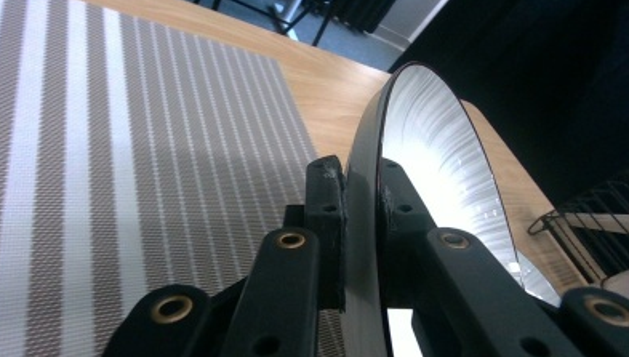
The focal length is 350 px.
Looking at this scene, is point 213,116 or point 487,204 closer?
point 487,204

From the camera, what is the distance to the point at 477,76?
1.522 meters

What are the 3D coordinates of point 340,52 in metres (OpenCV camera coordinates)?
(0.154, -0.760, 2.074)

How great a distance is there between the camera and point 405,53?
160.4 cm

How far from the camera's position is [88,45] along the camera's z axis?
9.63 inches

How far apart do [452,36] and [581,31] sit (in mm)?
445

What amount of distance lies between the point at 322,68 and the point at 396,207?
0.372m

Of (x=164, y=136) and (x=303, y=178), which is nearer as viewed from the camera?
(x=164, y=136)

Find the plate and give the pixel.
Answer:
(426, 143)

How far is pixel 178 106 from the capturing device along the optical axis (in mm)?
257

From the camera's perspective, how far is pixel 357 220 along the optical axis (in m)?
0.091

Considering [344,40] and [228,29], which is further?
[344,40]

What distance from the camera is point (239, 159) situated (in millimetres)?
257

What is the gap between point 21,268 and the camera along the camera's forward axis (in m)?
0.150

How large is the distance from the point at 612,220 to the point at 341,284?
468mm

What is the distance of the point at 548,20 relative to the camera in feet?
4.278

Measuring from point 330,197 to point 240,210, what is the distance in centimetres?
15.1

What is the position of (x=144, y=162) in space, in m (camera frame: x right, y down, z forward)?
(-0.104, -0.010, 0.213)
